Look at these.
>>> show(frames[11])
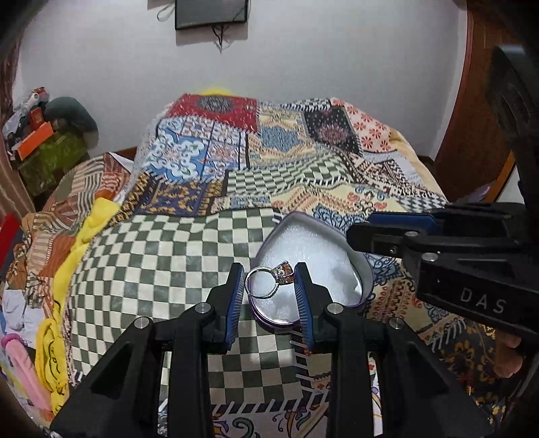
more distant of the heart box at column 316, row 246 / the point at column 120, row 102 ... the point at column 120, row 102
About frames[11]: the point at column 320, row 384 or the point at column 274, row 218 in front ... the point at column 320, row 384
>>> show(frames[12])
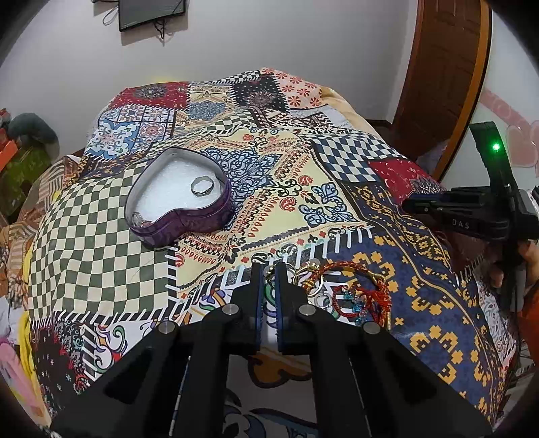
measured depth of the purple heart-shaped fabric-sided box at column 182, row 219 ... 6.3 inches
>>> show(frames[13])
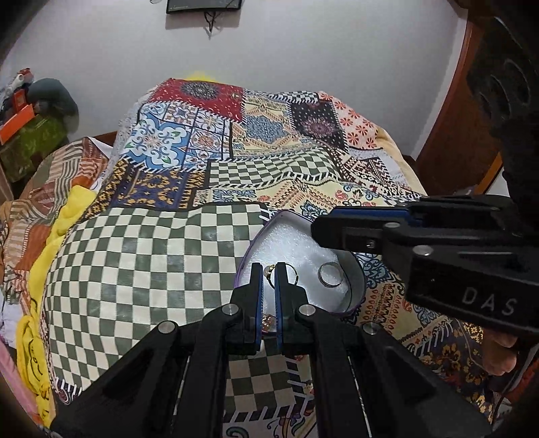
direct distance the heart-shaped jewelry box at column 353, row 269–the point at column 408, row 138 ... 84.6 inches
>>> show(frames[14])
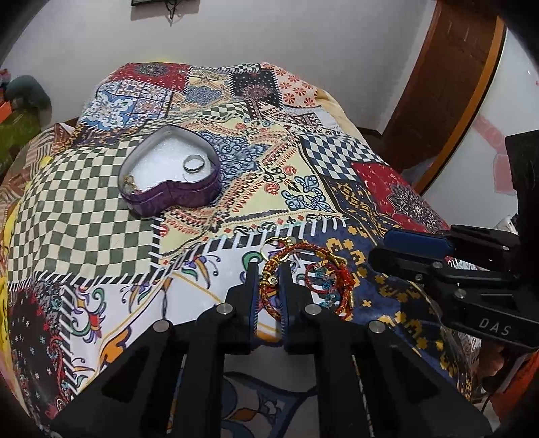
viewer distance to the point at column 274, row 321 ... 4.2 inches
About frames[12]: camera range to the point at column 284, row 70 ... 46.7 inches
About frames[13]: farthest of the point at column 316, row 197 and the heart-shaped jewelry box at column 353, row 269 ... the point at column 316, row 197
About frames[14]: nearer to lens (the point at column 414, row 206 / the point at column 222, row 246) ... the point at column 222, row 246
